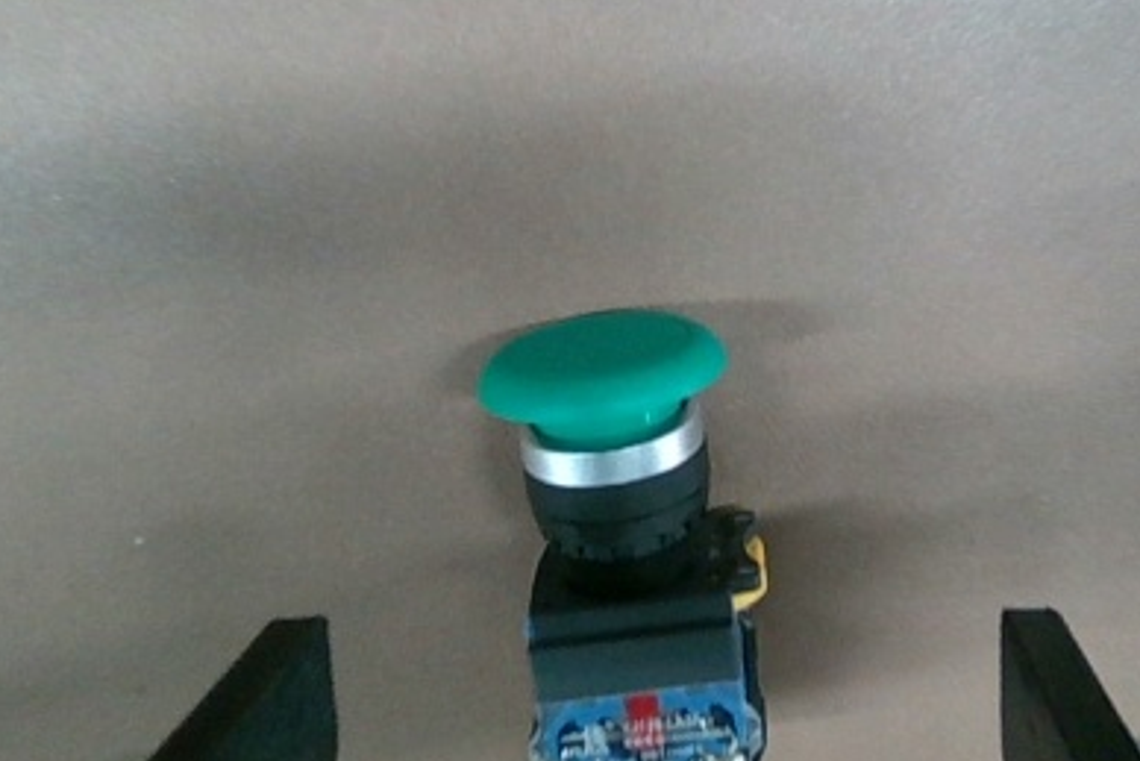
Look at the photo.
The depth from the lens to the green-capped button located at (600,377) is 17.0 cm.
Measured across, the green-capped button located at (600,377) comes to 3.6 cm.
